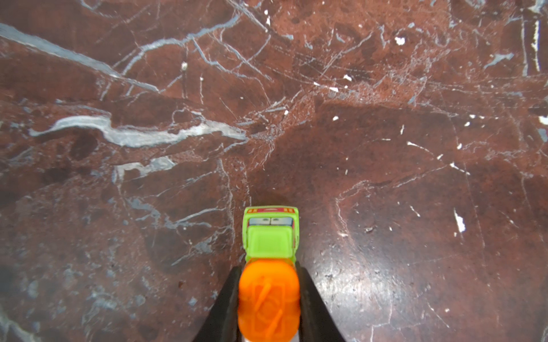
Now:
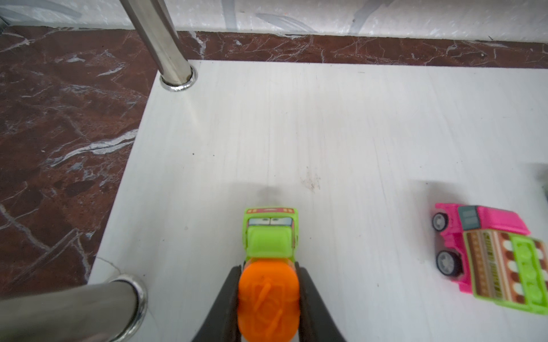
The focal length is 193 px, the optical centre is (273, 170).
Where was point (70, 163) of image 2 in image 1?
out of view
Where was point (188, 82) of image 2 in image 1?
out of view
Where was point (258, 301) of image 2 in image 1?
moved
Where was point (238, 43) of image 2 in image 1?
out of view
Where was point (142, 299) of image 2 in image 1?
out of view
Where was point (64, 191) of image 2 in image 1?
out of view
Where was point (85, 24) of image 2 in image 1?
out of view
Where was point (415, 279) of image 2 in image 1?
out of view
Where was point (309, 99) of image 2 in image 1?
out of view
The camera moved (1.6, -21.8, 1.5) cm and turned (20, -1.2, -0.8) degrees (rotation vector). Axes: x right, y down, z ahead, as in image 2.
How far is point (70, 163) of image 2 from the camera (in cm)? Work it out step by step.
In image 1: out of view, so can't triangulate
Depth ≈ 20.7 cm
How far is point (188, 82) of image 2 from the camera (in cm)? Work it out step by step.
In image 1: out of view, so can't triangulate
Depth ≈ 16.3 cm
